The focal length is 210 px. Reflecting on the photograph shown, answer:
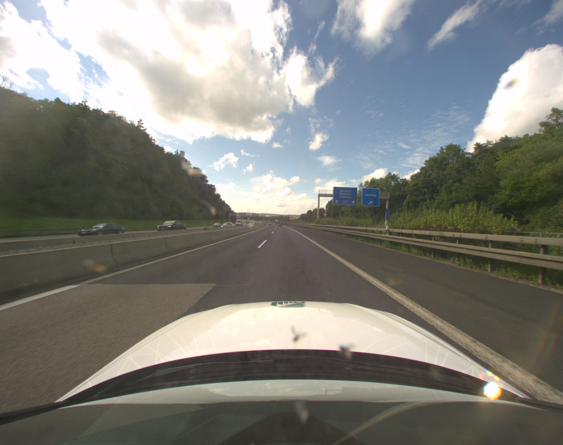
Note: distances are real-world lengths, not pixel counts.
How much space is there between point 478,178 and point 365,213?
40.2 meters

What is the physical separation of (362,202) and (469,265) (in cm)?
4171

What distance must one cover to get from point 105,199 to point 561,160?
78449 millimetres

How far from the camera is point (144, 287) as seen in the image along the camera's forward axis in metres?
5.08

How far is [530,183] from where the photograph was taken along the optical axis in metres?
20.6

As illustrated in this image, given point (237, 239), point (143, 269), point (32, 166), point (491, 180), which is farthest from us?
point (32, 166)

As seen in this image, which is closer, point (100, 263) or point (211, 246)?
point (100, 263)

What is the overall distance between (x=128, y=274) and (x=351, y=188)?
152 feet

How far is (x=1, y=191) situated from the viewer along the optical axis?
3665 cm

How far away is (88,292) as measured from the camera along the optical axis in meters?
4.76

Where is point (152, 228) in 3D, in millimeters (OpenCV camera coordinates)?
(-29615, 1649, 47032)

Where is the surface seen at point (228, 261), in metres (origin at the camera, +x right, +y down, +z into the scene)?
(-2.25, 1.59, 8.35)

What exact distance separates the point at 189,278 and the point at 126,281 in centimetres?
157

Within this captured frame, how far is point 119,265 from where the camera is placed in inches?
306

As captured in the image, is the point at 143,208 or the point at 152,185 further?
the point at 152,185

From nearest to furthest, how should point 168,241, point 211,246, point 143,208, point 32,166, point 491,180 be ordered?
1. point 168,241
2. point 211,246
3. point 491,180
4. point 32,166
5. point 143,208

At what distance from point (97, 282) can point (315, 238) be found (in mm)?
16733

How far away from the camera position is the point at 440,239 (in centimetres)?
880

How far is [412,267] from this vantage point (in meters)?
6.96

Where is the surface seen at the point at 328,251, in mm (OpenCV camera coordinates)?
(2275, 1548, 11074)

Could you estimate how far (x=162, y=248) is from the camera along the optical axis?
10.8 m

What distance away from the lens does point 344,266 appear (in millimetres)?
7187
